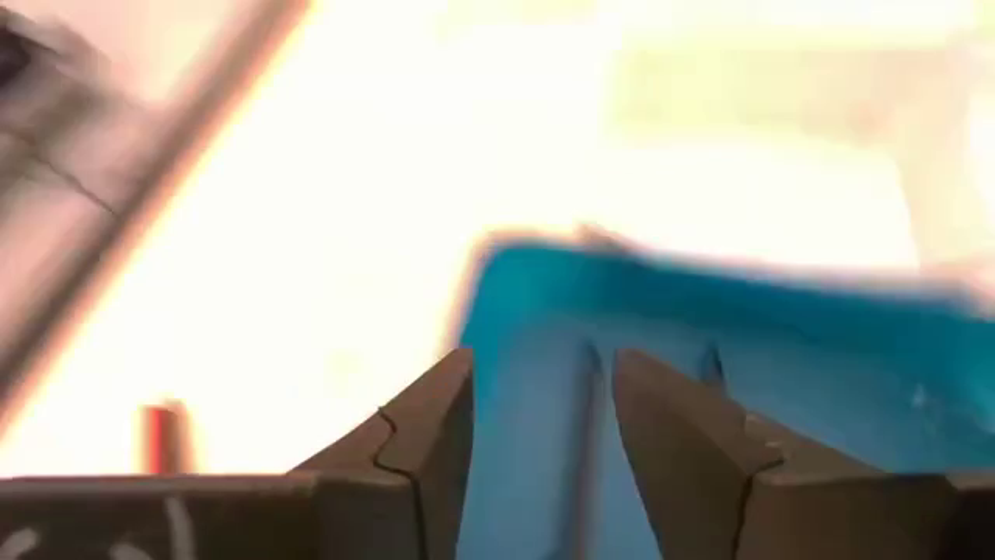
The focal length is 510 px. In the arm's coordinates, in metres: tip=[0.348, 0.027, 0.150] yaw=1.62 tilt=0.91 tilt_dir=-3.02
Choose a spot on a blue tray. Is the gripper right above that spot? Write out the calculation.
Blue tray: pixel (862, 366)
Going straight down, the gripper lands at: (557, 496)
Offset right in the picture ≈ 0.157 m
Offset up in the picture ≈ 0.056 m
Picture right, in the arm's axes = (cos(yaw), sin(yaw)) = (cos(1.62), sin(1.62)) = (-0.049, 0.999)
Picture up, in the arm's axes = (-sin(yaw), cos(yaw)) = (-0.999, -0.049)
Move = offset right × picture right + offset up × picture up = 0.157 × (-0.049, 0.999) + 0.056 × (-0.999, -0.049) = (-0.064, 0.154) m
New position = tip + move = (0.348, 0.027) + (-0.064, 0.154) = (0.284, 0.181) m
Length of the move = √((-0.064)² + 0.154²) = 0.167 m
Lined up (within 0.02 m)? 0.167 ≥ 0.02, so no
